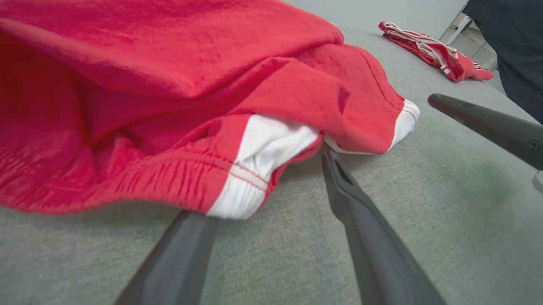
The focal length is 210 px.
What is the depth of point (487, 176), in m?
0.195
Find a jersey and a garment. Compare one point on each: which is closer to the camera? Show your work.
Jersey: pixel (432, 51), depth ≈ 35.3 cm
Garment: pixel (170, 85), depth ≈ 8.6 cm
Depths: 8.6 < 35.3
Closer to the camera: garment
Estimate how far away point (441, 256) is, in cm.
13.1
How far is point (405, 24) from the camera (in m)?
0.824
